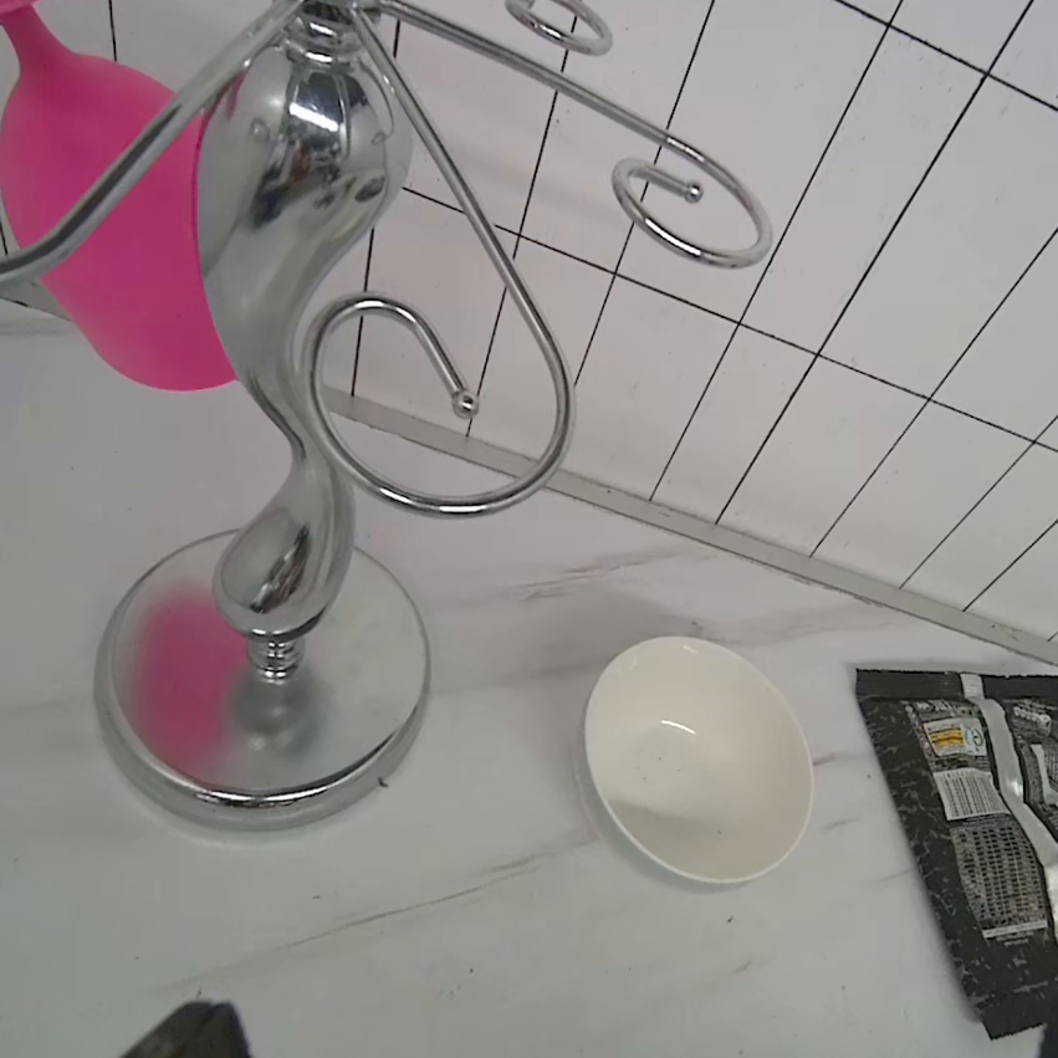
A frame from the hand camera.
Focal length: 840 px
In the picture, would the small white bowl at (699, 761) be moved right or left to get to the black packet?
right
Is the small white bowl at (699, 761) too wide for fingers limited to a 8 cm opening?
yes
